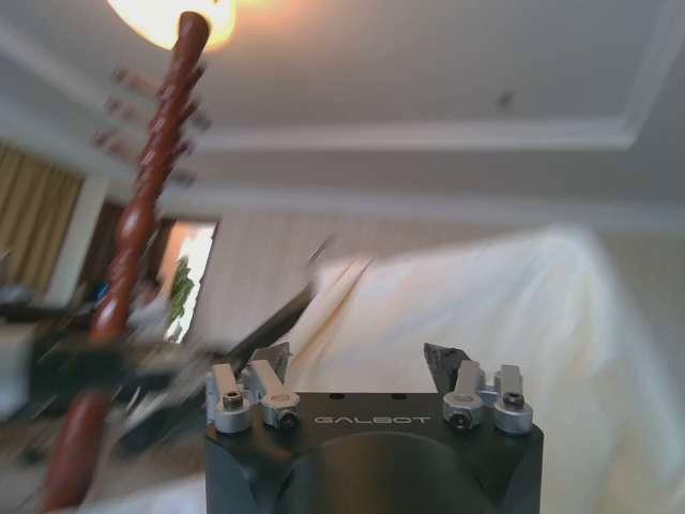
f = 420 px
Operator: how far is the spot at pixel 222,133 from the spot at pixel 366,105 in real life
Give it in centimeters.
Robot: 134.8
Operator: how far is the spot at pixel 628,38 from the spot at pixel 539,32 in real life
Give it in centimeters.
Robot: 36.5
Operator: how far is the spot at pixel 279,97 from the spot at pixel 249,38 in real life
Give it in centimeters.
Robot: 54.9
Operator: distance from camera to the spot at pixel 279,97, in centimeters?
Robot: 279.0
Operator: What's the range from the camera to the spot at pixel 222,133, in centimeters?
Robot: 341.3
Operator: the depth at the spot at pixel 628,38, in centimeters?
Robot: 179.8
